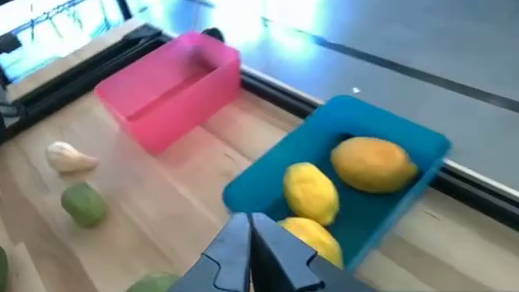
physical length of the garlic (inches): 2.3
the garlic width across (inches): 1.5
nearer item, the garlic vs the yellow lemon at x=303, y=227: yellow lemon
